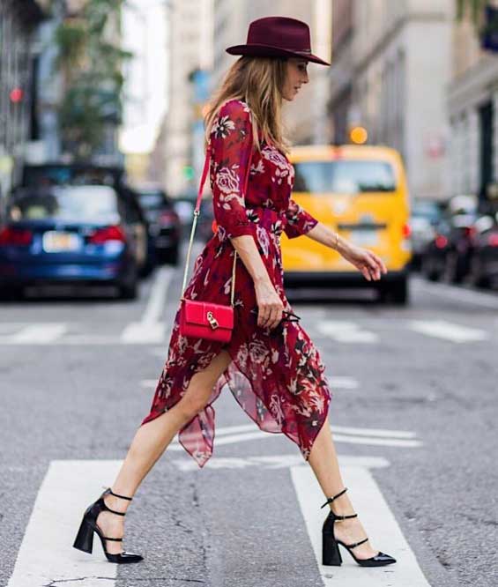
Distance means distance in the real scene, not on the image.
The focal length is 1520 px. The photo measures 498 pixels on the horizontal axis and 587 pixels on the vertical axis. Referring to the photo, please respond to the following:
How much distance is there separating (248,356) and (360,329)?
33.8ft

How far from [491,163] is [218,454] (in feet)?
139

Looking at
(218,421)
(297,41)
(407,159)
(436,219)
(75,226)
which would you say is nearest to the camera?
(297,41)

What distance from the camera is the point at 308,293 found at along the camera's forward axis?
73.3 ft

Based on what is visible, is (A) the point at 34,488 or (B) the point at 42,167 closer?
(A) the point at 34,488

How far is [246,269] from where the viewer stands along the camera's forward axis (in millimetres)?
4809

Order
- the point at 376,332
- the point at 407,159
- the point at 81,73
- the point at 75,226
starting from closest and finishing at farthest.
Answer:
the point at 376,332
the point at 75,226
the point at 81,73
the point at 407,159

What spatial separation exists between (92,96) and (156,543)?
137 feet

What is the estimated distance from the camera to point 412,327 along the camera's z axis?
51.0 feet

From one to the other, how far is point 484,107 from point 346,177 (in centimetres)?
3134

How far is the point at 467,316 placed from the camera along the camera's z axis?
17828 millimetres

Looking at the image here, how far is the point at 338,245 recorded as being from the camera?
5.28 metres

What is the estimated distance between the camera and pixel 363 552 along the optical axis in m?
4.89

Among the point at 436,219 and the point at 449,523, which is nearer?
the point at 449,523

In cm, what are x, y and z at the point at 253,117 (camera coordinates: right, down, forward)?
(1, -55, 476)

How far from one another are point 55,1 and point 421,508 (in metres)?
55.0

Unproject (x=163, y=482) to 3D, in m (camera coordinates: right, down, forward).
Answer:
(-0.36, 0.80, 6.47)

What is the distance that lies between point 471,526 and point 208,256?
1.54 m

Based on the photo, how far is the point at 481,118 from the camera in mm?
49750

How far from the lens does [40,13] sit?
55938 mm

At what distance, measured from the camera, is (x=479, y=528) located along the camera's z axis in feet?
18.3

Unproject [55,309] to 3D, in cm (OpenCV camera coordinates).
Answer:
(-230, 19, 1817)

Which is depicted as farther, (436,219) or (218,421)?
(436,219)
